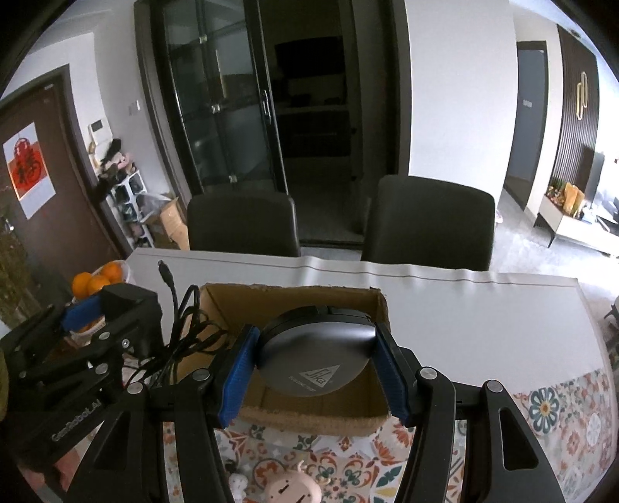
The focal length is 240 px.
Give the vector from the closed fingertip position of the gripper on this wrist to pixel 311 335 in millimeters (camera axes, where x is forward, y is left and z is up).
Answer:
(-34, 2, 9)

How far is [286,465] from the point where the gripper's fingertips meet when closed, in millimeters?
263

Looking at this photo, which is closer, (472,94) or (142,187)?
(472,94)

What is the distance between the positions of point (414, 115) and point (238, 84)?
96.8 centimetres

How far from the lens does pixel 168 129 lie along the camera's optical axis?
1205mm

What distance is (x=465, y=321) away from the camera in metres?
0.372

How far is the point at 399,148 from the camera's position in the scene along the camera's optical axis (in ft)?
3.415

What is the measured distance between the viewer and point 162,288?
52.3cm

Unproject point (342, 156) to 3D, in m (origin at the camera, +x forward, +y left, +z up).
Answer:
(2.847, -0.383, 1.420)

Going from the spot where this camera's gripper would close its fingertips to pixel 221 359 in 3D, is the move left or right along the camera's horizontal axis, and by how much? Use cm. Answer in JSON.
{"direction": "left", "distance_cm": 3.7}

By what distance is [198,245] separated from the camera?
26.09 inches

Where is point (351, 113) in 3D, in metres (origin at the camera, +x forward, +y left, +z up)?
(1.176, -0.222, 0.891)

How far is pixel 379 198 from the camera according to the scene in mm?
617

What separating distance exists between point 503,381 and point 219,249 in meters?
0.735

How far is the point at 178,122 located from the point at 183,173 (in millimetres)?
400

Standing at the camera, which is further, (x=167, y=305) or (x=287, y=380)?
(x=167, y=305)

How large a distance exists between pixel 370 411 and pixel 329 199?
2.081 meters

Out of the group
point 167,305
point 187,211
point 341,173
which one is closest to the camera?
point 167,305

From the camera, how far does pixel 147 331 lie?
0.384 feet

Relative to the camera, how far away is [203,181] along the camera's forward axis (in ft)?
5.071

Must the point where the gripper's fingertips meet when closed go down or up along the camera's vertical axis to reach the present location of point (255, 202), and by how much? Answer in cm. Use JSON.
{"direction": "up", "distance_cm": 19.8}

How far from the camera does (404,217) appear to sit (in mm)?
611

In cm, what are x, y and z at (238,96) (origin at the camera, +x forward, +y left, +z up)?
(106.9, 42.6, 97.9)

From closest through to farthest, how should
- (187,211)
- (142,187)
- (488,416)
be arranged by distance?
(488,416)
(187,211)
(142,187)

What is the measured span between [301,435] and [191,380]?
28.7cm

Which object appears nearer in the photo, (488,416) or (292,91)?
(488,416)

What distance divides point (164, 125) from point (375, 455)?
6.098ft
